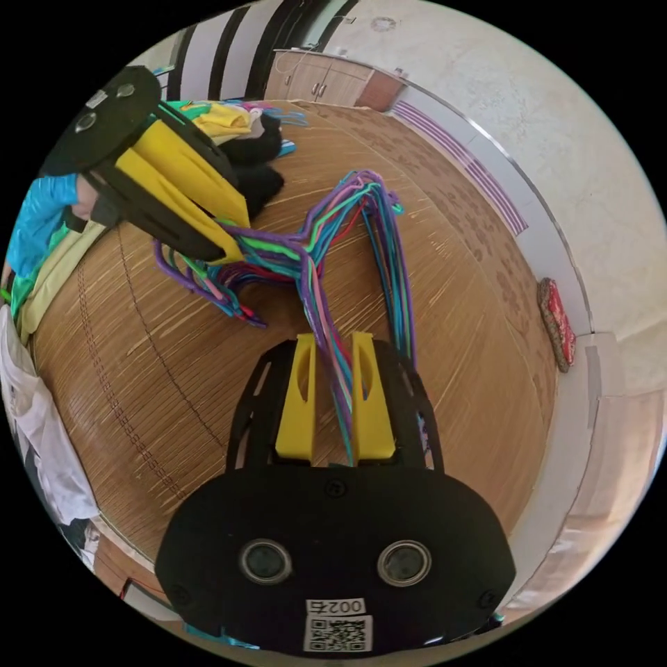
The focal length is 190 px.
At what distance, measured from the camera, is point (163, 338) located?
7.65 inches

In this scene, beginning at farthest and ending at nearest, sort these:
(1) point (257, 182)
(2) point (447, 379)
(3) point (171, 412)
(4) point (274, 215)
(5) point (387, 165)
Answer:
(5) point (387, 165) → (2) point (447, 379) → (4) point (274, 215) → (1) point (257, 182) → (3) point (171, 412)

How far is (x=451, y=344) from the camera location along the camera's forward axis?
0.387 meters

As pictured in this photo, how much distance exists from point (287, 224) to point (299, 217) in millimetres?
30

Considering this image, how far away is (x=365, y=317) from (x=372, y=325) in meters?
0.019

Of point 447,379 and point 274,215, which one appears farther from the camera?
point 447,379

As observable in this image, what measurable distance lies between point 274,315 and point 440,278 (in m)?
0.398

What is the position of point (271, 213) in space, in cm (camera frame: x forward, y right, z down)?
(30.1, -11.7, -22.0)

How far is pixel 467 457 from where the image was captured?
342mm

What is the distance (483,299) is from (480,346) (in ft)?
0.598

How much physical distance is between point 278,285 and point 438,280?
37.4 cm

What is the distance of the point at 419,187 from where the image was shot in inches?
22.16

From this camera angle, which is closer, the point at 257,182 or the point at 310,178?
the point at 257,182

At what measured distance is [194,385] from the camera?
0.199 metres

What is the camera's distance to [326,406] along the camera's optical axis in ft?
0.847

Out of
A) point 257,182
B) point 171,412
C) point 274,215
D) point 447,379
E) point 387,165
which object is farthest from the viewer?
point 387,165

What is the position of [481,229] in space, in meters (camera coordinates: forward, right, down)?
(0.727, 0.732, -0.532)

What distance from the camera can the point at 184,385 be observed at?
193 mm

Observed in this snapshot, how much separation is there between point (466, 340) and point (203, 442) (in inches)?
21.75

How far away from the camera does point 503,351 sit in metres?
0.503

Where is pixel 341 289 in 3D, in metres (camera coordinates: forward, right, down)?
(0.311, 0.008, -0.075)

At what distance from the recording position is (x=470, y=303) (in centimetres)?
46.8
